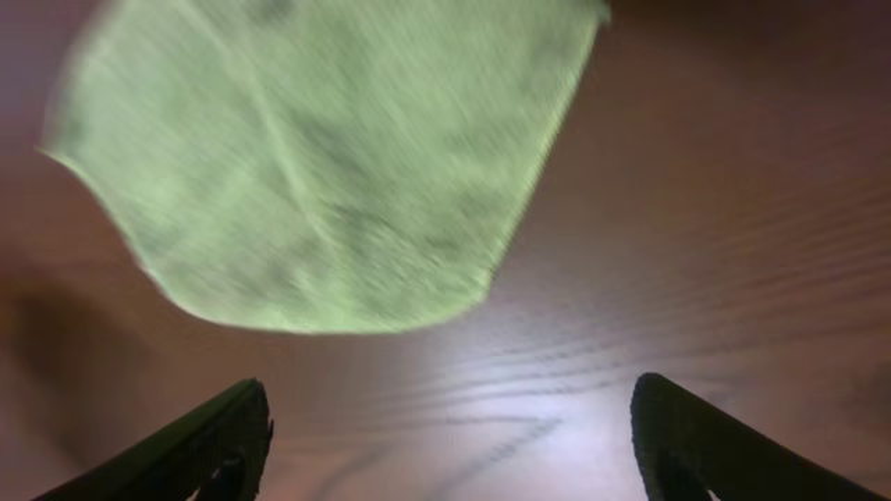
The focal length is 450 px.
How far is the lime-green cloth seen at <301, 139> from where the fingertips are? In cm, please. Tell me briefly.
The distance from the fingertips to the lime-green cloth seen at <301, 139> is 20.6 cm.
